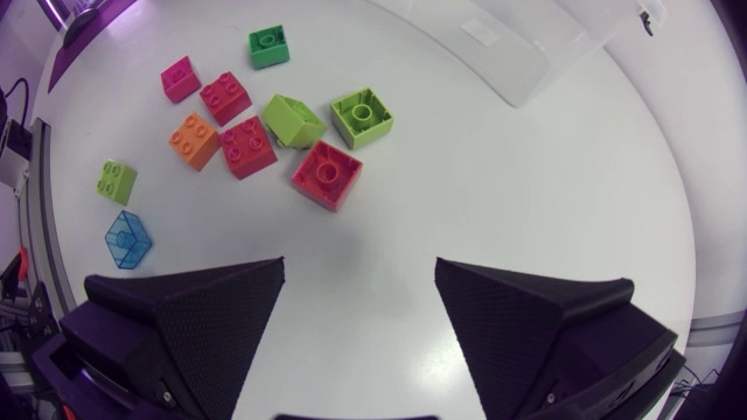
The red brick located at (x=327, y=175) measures 3.3 cm across.
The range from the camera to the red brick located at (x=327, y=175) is 16.7 cm.
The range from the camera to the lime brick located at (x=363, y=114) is 17.9 cm.
